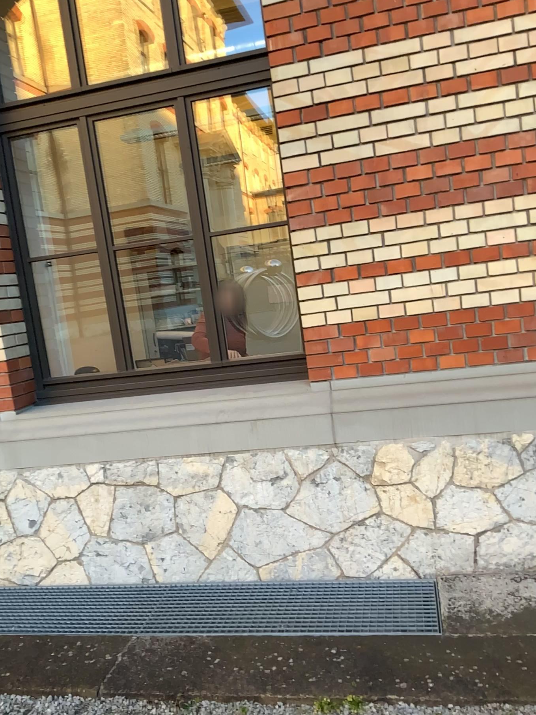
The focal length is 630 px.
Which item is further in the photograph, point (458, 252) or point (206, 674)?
point (458, 252)

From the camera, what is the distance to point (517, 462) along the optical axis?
295 cm

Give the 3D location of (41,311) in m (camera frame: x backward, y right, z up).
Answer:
(-3.85, -1.40, 0.29)

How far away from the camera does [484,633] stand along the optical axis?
2560 millimetres

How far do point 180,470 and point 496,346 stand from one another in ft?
5.64

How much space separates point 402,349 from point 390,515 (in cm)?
83

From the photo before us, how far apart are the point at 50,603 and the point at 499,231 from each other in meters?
2.90

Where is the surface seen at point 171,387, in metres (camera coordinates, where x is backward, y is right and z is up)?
(-3.47, -0.53, -0.17)

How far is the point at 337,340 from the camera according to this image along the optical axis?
10.4 ft

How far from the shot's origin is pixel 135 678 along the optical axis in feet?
8.47

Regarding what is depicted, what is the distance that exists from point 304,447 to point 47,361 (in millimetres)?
1816

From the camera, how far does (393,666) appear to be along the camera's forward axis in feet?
8.00

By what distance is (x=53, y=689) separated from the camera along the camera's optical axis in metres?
2.59

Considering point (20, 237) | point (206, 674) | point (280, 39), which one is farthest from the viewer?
point (20, 237)

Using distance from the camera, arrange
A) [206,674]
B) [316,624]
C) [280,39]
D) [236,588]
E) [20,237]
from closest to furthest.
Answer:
[206,674] < [316,624] < [280,39] < [236,588] < [20,237]

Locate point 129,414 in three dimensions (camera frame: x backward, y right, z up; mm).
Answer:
(-3402, -748, -310)

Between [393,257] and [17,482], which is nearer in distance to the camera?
[393,257]

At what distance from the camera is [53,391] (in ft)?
12.5

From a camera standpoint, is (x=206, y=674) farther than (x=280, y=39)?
No

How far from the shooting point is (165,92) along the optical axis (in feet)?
11.1

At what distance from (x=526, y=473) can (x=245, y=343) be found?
200 cm

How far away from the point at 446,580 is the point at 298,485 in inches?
32.9

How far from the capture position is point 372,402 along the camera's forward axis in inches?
122
